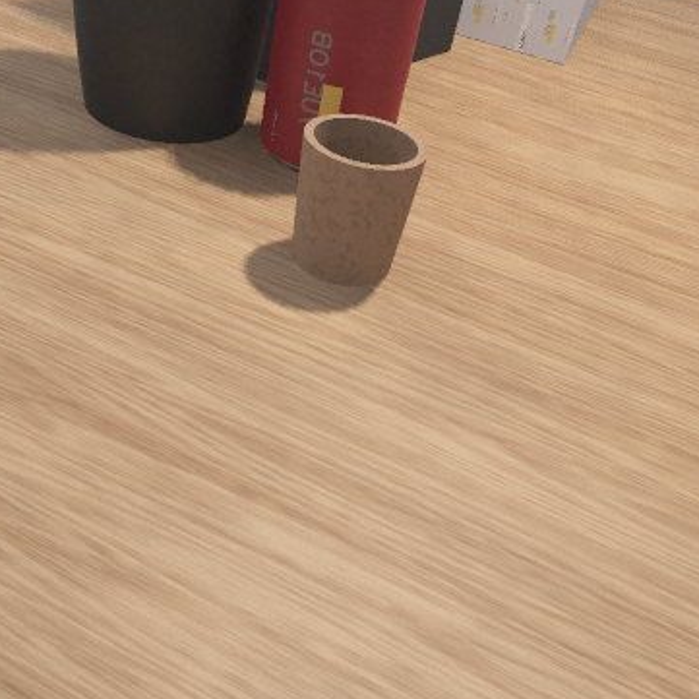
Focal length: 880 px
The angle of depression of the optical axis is 36 deg.
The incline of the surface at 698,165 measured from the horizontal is 0 deg.
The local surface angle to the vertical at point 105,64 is 6 deg.
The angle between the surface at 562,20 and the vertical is 0 deg.
